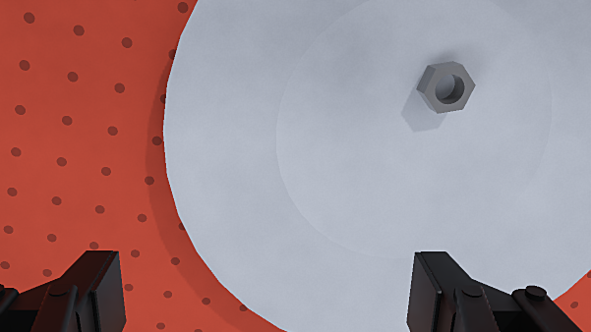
**By how much, and which way, is the plate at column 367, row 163 off to the side of the gripper?
A. left: 5 centimeters B. right: 5 centimeters**
B

**What is the nut's position relative to the fingertips, in the tool frame?
A. left: 8 centimeters / up: 4 centimeters / forward: 9 centimeters B. right: 8 centimeters / down: 4 centimeters / forward: 9 centimeters C. left: 8 centimeters / down: 4 centimeters / forward: 9 centimeters D. right: 8 centimeters / up: 4 centimeters / forward: 9 centimeters**
D

**What translation, sideways and vertical only, points the jaws at the spot at column 572, row 162?
A. right: 14 centimeters / up: 1 centimeter B. left: 14 centimeters / up: 1 centimeter**
A

**How far apart are the jaw tips and the spot at column 535, row 213?
A. 10 centimeters B. 27 centimeters C. 16 centimeters D. 46 centimeters**
C

